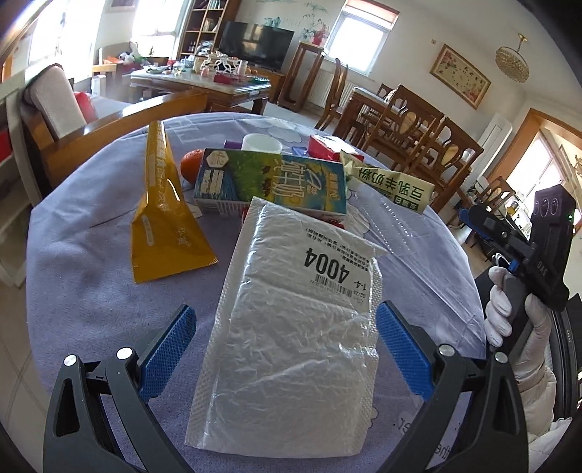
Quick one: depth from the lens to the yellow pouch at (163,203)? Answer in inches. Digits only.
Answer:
6.6
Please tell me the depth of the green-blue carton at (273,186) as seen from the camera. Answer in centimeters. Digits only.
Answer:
18.5
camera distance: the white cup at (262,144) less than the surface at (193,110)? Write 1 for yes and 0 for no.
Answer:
1
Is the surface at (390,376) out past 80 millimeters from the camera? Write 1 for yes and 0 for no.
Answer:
1
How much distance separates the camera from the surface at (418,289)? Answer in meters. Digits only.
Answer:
0.197
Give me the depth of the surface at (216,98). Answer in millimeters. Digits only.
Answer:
1407
